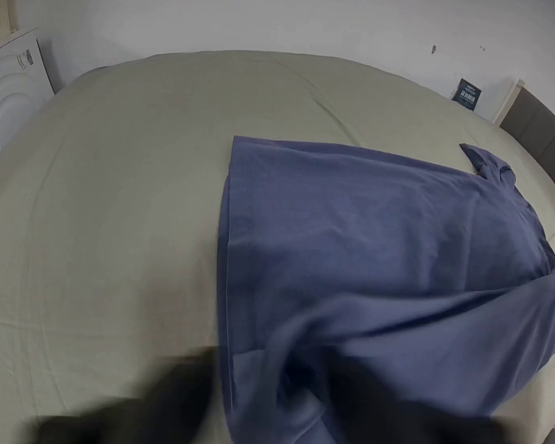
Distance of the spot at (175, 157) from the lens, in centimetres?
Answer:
23.3
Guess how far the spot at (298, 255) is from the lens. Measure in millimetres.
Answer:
172
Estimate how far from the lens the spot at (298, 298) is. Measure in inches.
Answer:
6.1
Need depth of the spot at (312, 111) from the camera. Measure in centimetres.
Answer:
32.6
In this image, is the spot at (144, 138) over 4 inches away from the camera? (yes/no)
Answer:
yes
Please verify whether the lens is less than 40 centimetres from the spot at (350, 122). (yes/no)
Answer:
yes
